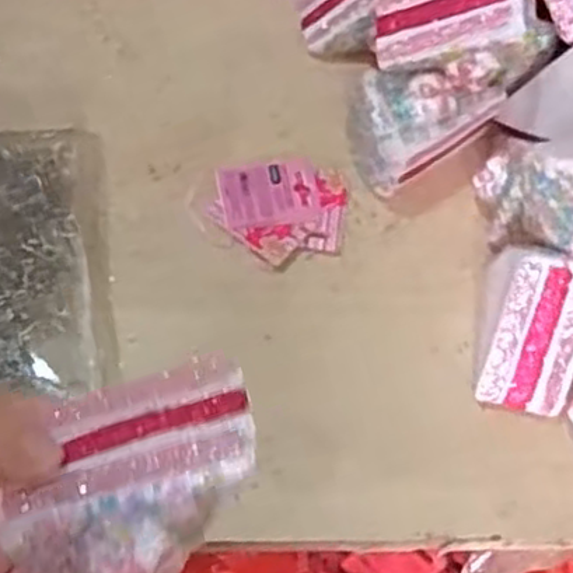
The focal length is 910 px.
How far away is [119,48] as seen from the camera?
648 mm

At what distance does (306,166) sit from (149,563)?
37.3cm

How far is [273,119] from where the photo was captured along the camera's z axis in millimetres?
631

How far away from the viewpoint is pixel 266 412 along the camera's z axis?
0.527 m

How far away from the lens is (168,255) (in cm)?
56.3

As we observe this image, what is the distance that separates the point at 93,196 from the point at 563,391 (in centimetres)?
30.6

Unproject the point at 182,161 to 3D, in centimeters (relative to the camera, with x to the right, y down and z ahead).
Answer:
(-6.8, -8.2, 60.1)

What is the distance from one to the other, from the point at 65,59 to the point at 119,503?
43.1 cm

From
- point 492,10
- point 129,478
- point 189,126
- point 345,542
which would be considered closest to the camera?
point 129,478

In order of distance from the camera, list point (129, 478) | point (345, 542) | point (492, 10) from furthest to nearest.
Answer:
point (492, 10) > point (345, 542) > point (129, 478)

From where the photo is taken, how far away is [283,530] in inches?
19.53

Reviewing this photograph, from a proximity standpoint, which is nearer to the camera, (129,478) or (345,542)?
(129,478)

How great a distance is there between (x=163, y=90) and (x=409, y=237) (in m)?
0.196

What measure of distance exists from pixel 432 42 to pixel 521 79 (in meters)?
0.077

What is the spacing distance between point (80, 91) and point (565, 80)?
30.8 cm

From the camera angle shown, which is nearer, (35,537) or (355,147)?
(35,537)

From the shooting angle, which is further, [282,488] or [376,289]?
[376,289]

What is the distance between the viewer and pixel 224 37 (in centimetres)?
66.4

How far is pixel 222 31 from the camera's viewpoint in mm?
666

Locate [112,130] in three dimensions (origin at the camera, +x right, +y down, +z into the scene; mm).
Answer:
(-116, -104, 607)

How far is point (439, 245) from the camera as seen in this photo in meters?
0.609

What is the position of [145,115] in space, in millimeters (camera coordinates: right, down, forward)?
(-96, -116, 619)

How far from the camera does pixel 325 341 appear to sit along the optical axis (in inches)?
21.94
